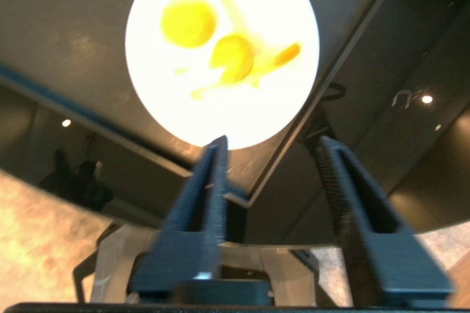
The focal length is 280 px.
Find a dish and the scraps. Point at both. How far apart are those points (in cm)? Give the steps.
Dish: pixel (221, 110), depth ≈ 21.8 cm
Scraps: pixel (230, 53), depth ≈ 20.8 cm
Gap across the image ≈ 4.2 cm
Depth gap = 21.8 - 20.8 = 1.0 cm
Total distance = sqrt(gap across the image^2 + depth gap^2) = sqrt(4.2^2 + 1.0^2) = 4.3 cm
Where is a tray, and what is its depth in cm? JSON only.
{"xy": [58, 53], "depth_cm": 23.1}
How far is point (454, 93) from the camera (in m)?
0.216
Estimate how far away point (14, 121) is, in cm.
26.2
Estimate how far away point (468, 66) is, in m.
0.208
